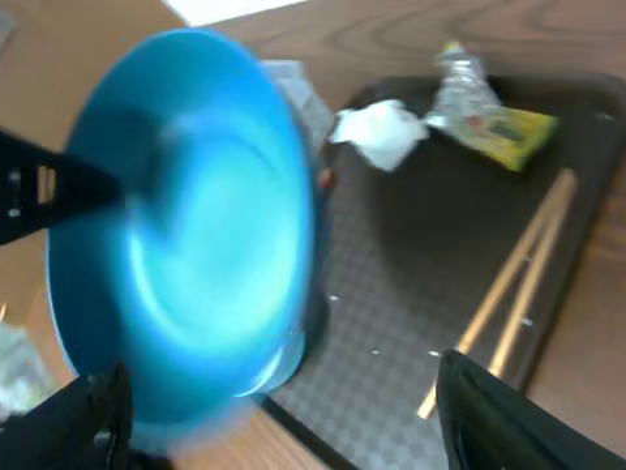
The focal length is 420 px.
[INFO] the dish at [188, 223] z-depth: 25.2 cm
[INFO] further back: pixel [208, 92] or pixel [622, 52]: pixel [622, 52]
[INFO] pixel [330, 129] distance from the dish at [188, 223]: 34.7 cm
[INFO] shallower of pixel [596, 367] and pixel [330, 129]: pixel [596, 367]
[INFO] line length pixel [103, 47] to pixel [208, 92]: 82.6 cm
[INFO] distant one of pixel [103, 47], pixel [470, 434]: pixel [103, 47]
